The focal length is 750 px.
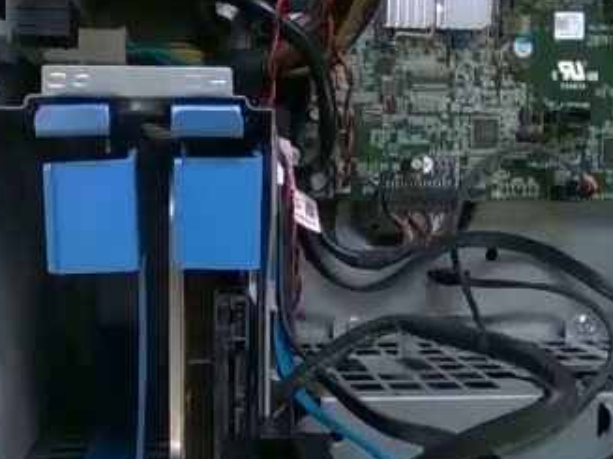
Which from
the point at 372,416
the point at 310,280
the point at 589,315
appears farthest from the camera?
the point at 589,315

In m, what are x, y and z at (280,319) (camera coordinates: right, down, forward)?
(-0.008, 0.028, 0.229)

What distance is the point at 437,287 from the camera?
0.335m

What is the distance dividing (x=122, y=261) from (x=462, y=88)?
19.9 cm

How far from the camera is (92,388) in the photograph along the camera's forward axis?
1.001 ft

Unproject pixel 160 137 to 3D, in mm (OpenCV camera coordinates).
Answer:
(-36, -23, 180)

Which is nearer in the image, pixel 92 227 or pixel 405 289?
pixel 92 227

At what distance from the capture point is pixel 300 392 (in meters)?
0.221

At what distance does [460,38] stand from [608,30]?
6.6cm

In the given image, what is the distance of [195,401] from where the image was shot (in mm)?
180

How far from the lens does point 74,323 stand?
0.299 m

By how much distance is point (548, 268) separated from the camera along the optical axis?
13.73 inches

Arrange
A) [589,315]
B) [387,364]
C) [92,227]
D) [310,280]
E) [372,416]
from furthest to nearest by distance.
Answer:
1. [589,315]
2. [310,280]
3. [387,364]
4. [372,416]
5. [92,227]

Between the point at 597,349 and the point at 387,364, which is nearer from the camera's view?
the point at 387,364

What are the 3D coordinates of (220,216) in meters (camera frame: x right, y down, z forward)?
(-0.020, -0.003, 0.173)

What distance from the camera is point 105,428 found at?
26.7cm

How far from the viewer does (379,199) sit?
1.040 feet

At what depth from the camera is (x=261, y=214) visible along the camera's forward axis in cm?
17.6

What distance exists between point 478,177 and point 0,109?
216mm

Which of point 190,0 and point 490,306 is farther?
point 490,306

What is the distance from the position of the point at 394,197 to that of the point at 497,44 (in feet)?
0.259

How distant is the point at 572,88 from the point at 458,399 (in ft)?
0.517

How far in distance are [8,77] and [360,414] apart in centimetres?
13.6
